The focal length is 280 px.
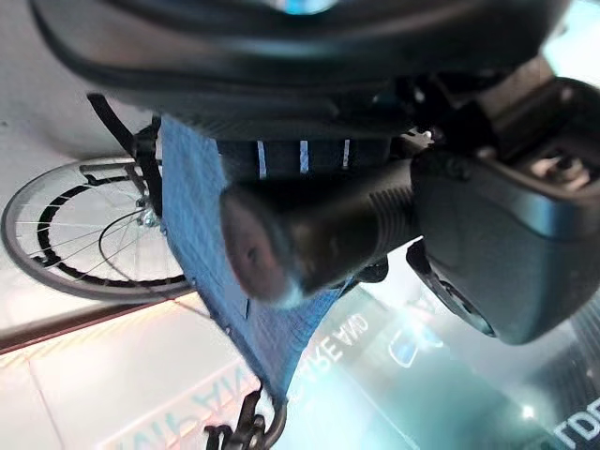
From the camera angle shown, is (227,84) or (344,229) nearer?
(227,84)

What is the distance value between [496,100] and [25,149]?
2.966 feet

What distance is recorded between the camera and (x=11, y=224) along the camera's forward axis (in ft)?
1.77

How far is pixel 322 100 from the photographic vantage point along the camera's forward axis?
0.206 ft

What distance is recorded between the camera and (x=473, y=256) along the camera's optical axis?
72 mm

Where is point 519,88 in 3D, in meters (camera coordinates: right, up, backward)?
(0.041, 0.029, -0.056)

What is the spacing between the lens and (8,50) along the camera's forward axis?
508 mm

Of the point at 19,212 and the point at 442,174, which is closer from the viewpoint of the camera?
the point at 442,174

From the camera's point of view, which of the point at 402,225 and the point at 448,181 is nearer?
the point at 448,181

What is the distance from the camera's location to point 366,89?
0.201 ft

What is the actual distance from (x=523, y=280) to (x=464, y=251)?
1.5 centimetres

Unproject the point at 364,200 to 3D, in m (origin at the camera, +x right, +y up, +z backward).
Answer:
(0.017, 0.011, -0.093)

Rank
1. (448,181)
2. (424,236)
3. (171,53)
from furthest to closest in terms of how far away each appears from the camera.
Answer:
(424,236), (448,181), (171,53)

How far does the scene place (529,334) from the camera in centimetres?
7.0

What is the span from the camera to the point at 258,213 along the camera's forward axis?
7.6 centimetres

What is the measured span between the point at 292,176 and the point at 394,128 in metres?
0.03

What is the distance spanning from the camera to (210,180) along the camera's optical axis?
1.203ft

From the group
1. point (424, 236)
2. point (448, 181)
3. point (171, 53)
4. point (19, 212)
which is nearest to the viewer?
point (171, 53)

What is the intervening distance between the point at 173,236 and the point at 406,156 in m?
0.55

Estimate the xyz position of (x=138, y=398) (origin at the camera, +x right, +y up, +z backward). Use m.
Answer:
(-0.623, -0.588, -1.008)

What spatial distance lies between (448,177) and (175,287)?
1.929 feet

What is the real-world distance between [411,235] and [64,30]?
96 millimetres

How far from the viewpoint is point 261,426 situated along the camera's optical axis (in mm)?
376
